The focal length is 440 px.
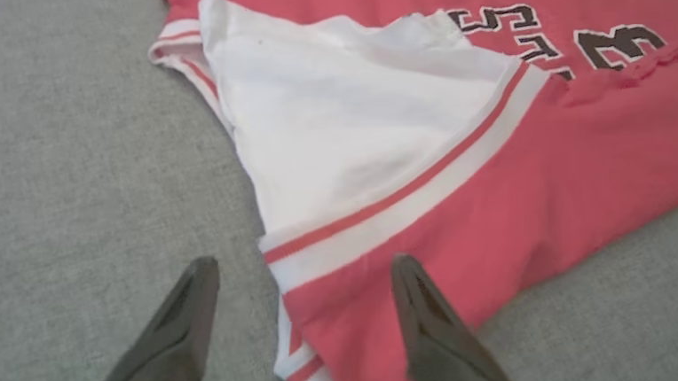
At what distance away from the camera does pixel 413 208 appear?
0.149 metres

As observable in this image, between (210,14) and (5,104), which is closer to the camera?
(5,104)

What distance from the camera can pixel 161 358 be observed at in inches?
2.75

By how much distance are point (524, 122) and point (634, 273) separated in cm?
7.4

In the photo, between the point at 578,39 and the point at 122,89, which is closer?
the point at 122,89

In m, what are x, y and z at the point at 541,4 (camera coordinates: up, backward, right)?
(0.110, -0.276, 0.120)

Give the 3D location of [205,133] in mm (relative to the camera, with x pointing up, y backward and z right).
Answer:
(22, -168, -52)

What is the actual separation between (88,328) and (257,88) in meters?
0.107

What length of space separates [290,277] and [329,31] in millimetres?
128

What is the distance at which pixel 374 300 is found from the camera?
129mm

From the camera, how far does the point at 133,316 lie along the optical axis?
120 mm

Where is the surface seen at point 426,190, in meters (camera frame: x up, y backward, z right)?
(0.000, -0.156, 0.030)

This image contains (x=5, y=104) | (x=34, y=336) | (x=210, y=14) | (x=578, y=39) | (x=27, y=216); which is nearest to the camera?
(x=34, y=336)

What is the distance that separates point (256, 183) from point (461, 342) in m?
0.092

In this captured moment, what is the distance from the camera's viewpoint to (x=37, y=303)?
11.6 cm

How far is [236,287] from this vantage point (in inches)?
5.24

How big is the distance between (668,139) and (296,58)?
17.8 cm

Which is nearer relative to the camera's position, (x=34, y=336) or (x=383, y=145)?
(x=34, y=336)

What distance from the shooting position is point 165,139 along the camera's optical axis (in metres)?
0.162

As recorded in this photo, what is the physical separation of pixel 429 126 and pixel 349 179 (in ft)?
0.152

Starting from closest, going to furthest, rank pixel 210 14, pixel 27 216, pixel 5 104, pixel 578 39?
pixel 27 216 < pixel 5 104 < pixel 210 14 < pixel 578 39

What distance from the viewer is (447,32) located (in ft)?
0.711

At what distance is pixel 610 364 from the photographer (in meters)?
0.150
